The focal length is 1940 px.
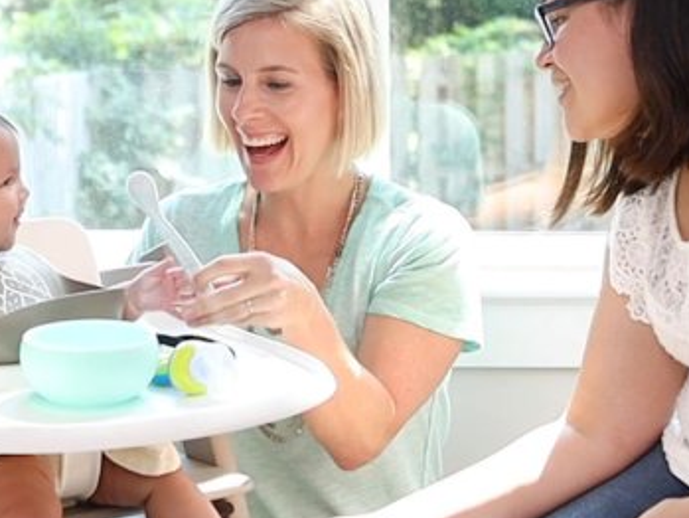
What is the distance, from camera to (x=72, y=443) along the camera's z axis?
57.7 inches

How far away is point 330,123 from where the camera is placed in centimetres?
204

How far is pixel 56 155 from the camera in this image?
2.50m

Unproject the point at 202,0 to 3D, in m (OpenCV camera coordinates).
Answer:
(-0.18, -0.33, 2.46)

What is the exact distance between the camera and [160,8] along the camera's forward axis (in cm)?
246

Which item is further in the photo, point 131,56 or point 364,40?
point 131,56

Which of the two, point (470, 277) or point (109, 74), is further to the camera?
point (109, 74)

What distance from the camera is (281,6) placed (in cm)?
202

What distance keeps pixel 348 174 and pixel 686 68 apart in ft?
1.89

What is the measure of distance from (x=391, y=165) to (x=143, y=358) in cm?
99

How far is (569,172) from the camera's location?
5.99ft

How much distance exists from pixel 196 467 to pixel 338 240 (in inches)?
12.6

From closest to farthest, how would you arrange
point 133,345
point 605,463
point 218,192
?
point 133,345
point 605,463
point 218,192

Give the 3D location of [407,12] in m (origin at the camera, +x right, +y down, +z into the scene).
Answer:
(0.08, -0.31, 2.45)

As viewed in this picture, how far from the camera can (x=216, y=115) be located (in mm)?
2115

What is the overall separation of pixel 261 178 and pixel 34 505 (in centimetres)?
47

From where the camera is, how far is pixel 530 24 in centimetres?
245

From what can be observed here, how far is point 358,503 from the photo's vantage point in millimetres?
2071

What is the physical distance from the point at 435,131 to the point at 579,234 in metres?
0.23

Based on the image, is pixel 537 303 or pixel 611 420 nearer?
pixel 611 420

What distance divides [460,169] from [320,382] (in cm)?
90

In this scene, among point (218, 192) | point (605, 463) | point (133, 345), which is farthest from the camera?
point (218, 192)

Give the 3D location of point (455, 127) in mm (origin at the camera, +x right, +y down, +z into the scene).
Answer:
(141, -167, 2471)
